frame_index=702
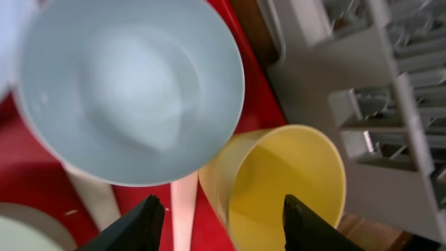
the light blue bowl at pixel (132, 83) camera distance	16 cm.
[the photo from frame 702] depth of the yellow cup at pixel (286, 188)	16 cm.
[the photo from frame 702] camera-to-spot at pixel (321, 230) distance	6 cm.
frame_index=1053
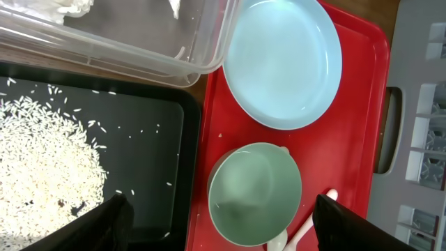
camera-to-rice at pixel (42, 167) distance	22 cm.
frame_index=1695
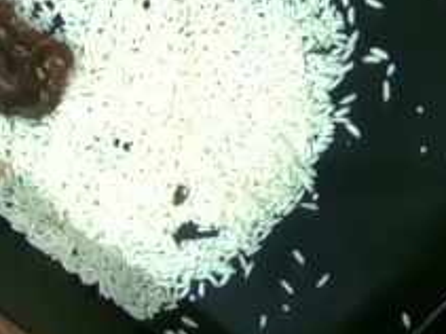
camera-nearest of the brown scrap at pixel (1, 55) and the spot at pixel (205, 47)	The brown scrap at pixel (1, 55).
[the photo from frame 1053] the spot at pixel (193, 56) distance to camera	26 cm.
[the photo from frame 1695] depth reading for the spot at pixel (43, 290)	24 cm.
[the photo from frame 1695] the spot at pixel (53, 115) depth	23 cm.
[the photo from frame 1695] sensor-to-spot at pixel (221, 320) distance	26 cm.
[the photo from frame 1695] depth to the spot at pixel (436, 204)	26 cm.
